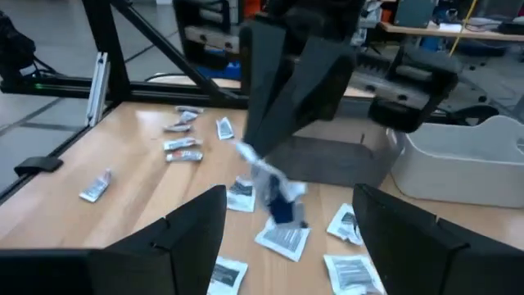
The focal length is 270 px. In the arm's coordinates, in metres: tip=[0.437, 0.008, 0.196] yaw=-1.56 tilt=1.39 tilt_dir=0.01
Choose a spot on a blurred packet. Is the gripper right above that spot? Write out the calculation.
Blurred packet: at (268, 190)
Where the gripper would land: below the image
Error right in the image: about -0.008 m
Error up in the image: about 0.010 m
Image right, in the arm's axes = (cos(yaw), sin(yaw)) = (cos(-1.56), sin(-1.56)) = (0.011, -1.000)
Image up, in the arm's axes = (-sin(yaw), cos(yaw)) = (1.000, 0.011)
Move = error right * image right + error up * image up = -0.008 * (0.011, -1.000) + 0.010 * (1.000, 0.011) = (0.010, 0.008) m
New position = tip + move = (0.437, 0.008) + (0.010, 0.008) = (0.447, 0.016) m
Distance to move = sqrt(0.010^2 + 0.008^2) = 0.013 m
Lined up (within 0.02 m)? 0.013 < 0.02, so yes
